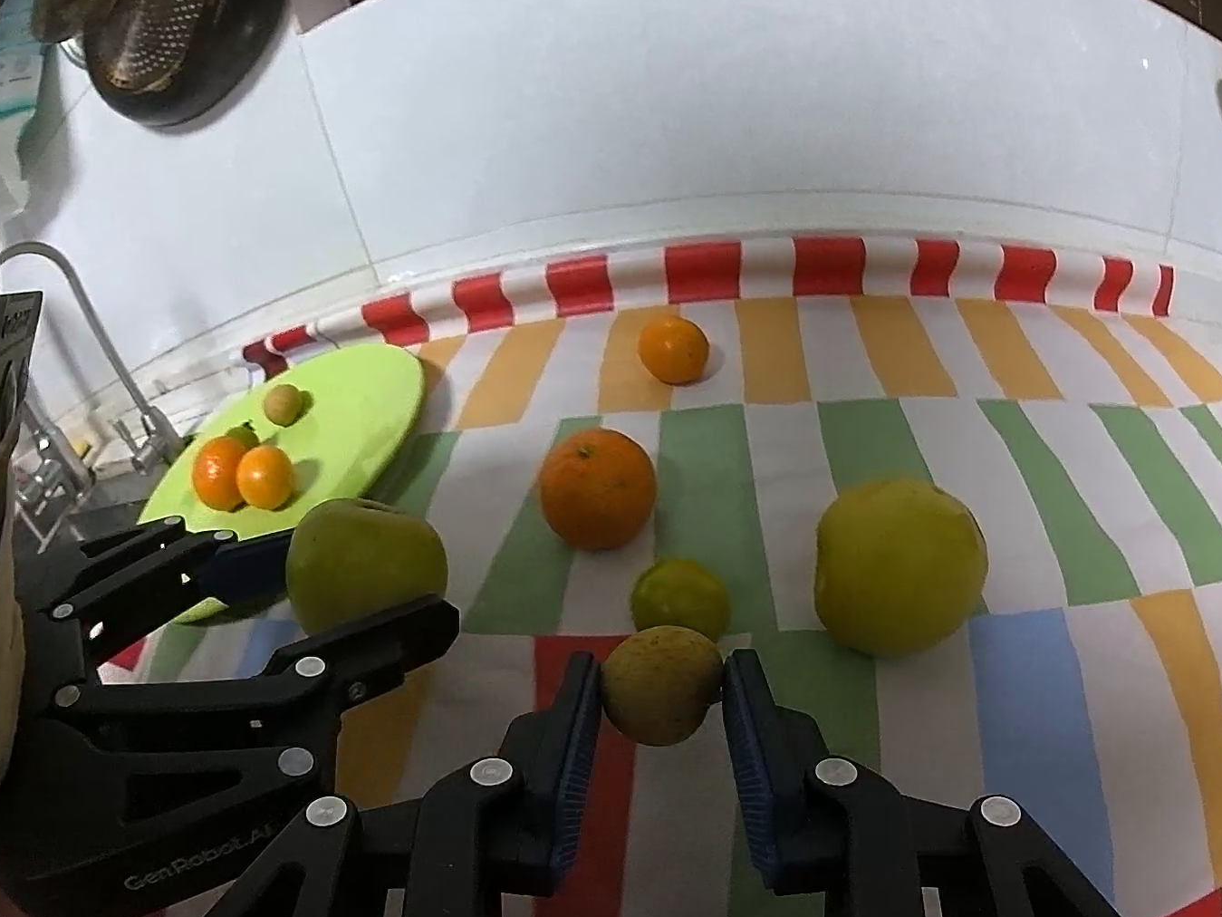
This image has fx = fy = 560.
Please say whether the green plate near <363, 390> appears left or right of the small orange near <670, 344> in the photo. left
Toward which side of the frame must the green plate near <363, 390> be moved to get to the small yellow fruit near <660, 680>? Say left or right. right
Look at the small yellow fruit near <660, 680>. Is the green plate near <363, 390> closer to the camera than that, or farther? farther
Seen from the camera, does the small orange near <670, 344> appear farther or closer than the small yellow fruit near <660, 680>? farther
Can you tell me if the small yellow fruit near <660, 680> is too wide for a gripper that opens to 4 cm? no
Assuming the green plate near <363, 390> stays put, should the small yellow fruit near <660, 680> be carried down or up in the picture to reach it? up
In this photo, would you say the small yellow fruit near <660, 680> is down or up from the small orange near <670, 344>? down
